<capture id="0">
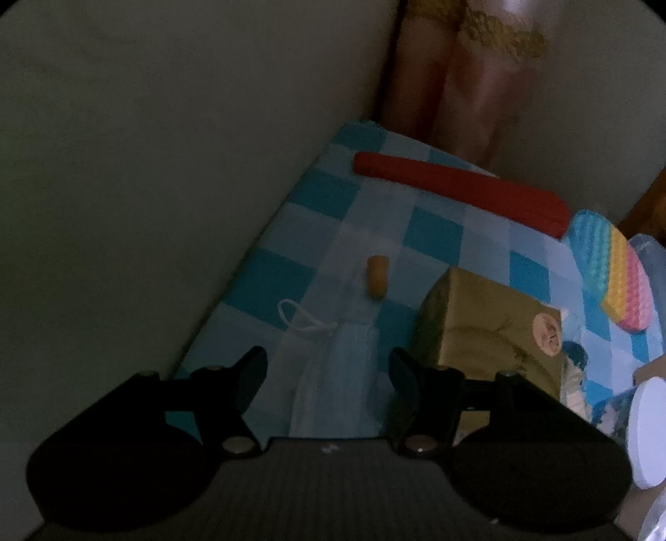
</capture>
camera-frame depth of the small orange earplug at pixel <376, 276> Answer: The camera depth at the small orange earplug at pixel <376, 276> is 22.6 centimetres.
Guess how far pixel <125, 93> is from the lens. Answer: Pixel <125, 93> is at a depth of 7.3 centimetres.
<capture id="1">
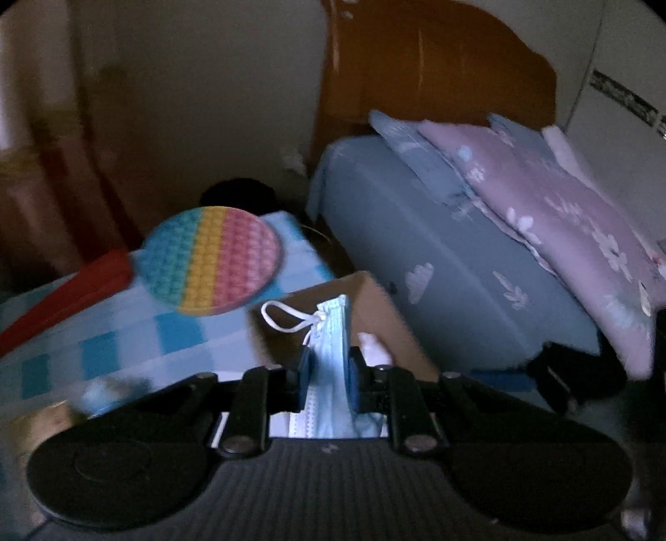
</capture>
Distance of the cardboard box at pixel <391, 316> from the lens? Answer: The cardboard box at pixel <391, 316> appears at a camera distance of 30.1 centimetres.
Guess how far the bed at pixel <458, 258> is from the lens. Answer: Seen from the camera, the bed at pixel <458, 258> lies at a depth of 64.6 centimetres.
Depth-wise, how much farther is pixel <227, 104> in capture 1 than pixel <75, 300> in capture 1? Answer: The camera's distance to pixel <227, 104> in capture 1 is greater than its distance to pixel <75, 300> in capture 1 by 55.4 centimetres.
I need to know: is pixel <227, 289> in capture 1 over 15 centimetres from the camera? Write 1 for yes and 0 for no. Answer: 1
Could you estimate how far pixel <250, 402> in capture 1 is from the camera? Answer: The camera is separated from pixel <250, 402> in capture 1 by 7.5 centimetres.
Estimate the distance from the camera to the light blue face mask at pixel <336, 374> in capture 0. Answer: Along the camera's viewing axis, the light blue face mask at pixel <336, 374> in capture 0 is 16.0 centimetres out.
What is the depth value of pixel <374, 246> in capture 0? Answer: Along the camera's viewing axis, pixel <374, 246> in capture 0 is 25.4 centimetres out.
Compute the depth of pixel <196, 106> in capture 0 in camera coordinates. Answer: The camera's distance to pixel <196, 106> in capture 0 comes out to 11.2 centimetres.
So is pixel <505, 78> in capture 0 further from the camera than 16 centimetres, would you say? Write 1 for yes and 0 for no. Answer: 1
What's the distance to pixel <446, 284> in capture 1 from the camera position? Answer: The range from the camera to pixel <446, 284> in capture 1 is 66.4 centimetres.
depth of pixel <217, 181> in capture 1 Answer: Pixel <217, 181> in capture 1 appears at a camera distance of 104.9 centimetres.
